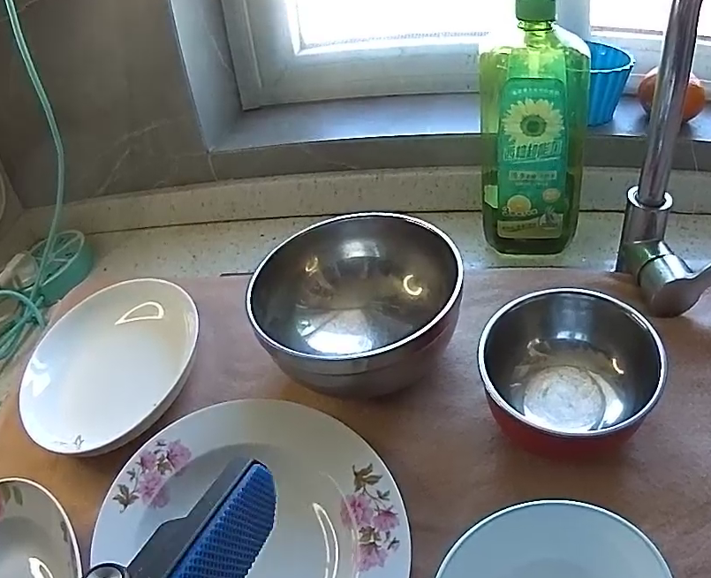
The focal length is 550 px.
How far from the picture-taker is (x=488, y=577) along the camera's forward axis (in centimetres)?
22.7

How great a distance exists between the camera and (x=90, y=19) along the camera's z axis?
50.1cm

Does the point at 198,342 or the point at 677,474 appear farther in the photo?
the point at 198,342

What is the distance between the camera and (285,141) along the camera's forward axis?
57.7 cm

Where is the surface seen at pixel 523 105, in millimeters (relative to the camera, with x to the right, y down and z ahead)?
(126, -146, 398)

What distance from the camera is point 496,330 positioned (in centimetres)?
32.1

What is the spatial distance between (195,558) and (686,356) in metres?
0.360

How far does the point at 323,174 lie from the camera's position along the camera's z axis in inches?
23.00

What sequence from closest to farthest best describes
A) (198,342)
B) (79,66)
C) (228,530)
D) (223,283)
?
(228,530) → (198,342) → (223,283) → (79,66)

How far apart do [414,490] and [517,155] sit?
27.9 centimetres

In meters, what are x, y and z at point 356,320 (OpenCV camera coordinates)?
(0.000, 0.022, 0.385)

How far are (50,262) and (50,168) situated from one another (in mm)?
138

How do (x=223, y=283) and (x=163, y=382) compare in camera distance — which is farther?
(x=223, y=283)

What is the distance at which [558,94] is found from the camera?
384 millimetres

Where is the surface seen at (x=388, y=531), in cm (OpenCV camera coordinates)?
(1.3, 12.8, 27.0)

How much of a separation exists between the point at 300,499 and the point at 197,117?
42.8 cm

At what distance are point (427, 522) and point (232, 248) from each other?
1.293 feet

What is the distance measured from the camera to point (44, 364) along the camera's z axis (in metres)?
0.428

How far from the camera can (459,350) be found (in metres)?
0.383

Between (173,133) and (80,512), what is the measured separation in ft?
1.348

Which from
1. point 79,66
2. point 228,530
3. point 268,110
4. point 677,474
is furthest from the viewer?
point 268,110

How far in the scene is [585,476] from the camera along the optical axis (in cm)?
28.7
